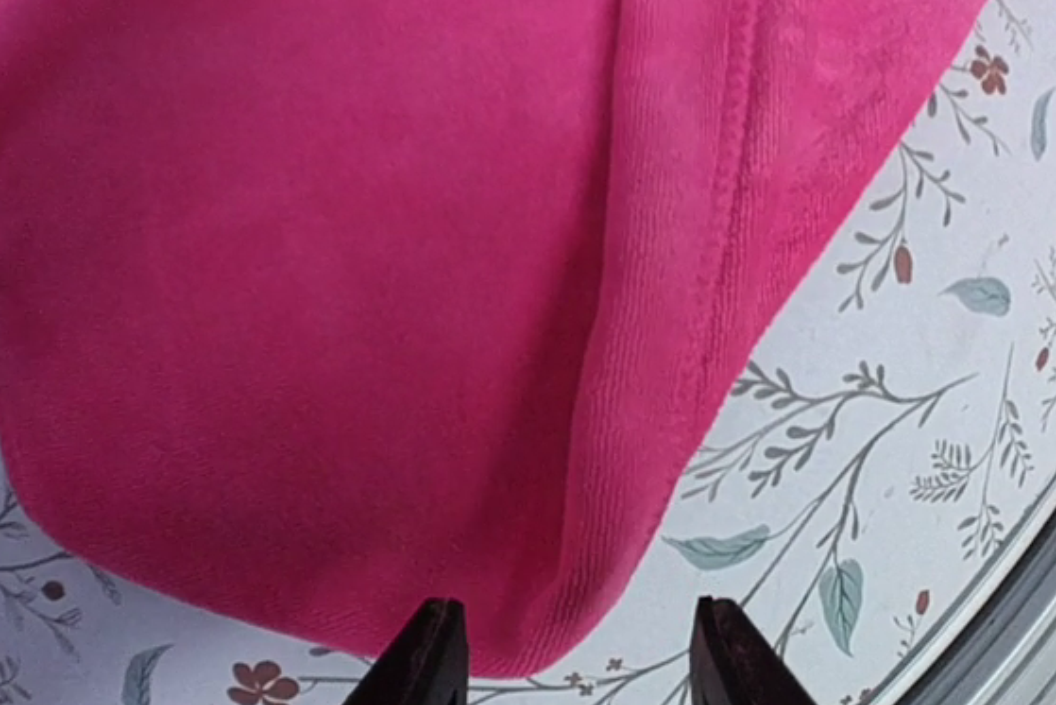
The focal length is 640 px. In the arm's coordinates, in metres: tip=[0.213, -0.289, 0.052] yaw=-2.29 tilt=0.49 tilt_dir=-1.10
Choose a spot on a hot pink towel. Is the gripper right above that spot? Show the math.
Hot pink towel: pixel (414, 182)
Going straight down, the gripper lands at: (545, 544)
Error right in the image ≈ -0.027 m
Error up in the image ≈ 0.078 m
Image right, in the arm's axes = (cos(yaw), sin(yaw)) = (cos(-2.29), sin(-2.29)) = (-0.659, -0.752)
Image up, in the arm's axes = (-sin(yaw), cos(yaw)) = (0.752, -0.659)
Move = error right · image right + error up · image up = -0.027 · (-0.659, -0.752) + 0.078 · (0.752, -0.659) = (0.076, -0.031) m
New position = tip + move = (0.213, -0.289) + (0.076, -0.031) = (0.289, -0.320) m
Length of the move = √(0.076² + (-0.031)²) = 0.082 m
Lined up (within 0.02 m)? 0.082 ≥ 0.02, so no
